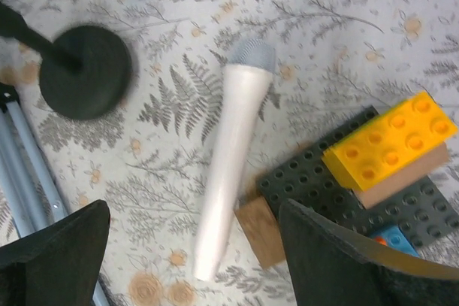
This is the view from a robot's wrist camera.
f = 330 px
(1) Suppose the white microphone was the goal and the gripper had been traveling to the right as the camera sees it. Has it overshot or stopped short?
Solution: stopped short
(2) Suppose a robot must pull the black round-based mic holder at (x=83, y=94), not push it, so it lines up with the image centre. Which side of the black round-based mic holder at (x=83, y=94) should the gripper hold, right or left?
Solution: right
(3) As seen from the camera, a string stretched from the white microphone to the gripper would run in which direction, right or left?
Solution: left
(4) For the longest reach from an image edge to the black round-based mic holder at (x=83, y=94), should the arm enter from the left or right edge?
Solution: right
